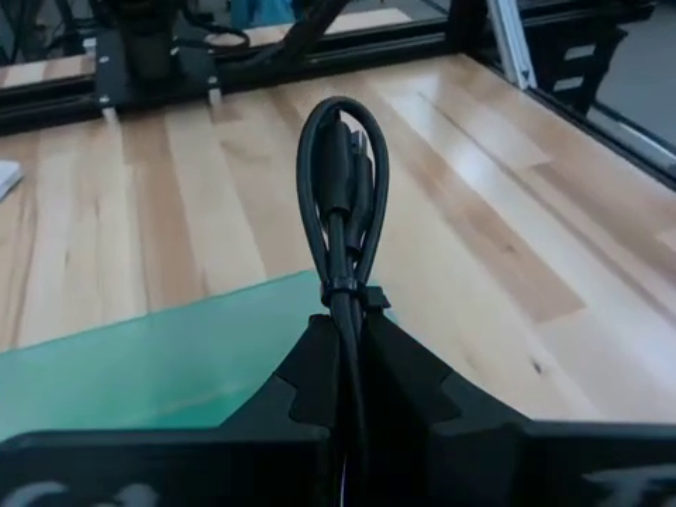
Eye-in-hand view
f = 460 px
Q1. please estimate depth for the spot at (145, 223)
Answer in cm. Answer in JSON.
A1. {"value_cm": 33.5}

Q2. What's the extra depth of the spot at (665, 23) beyond the spot at (469, 396)? Answer in cm. Answer in JSON.
A2. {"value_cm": 289.8}

Q3. Length of the straight line joining the spot at (523, 307) and the spot at (469, 396)? Answer in cm. Answer in JSON.
A3. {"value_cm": 23.5}

